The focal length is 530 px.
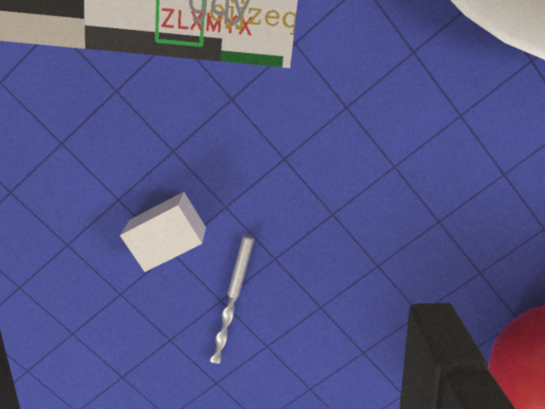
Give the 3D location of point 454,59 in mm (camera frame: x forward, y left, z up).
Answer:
(191, -65, 52)

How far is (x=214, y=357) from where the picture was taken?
228 millimetres

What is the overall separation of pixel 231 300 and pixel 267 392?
52mm

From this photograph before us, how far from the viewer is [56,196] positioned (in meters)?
0.206

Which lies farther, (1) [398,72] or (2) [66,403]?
(2) [66,403]

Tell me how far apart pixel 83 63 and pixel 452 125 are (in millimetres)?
138

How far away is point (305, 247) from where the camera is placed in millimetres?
216

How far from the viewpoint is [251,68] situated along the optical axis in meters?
0.191

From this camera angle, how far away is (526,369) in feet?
0.627

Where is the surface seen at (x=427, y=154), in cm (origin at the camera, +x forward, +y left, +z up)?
(20.3, -5.9, 1.9)

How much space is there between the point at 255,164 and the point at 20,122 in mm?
90

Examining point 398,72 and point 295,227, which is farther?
point 295,227

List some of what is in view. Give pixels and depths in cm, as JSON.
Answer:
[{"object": "block", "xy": [163, 232], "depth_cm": 19.5}]

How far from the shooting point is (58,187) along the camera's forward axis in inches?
8.05

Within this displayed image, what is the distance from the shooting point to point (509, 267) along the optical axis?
8.69 inches

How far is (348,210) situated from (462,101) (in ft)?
0.191

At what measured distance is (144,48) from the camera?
187 mm

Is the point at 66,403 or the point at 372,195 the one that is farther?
the point at 66,403
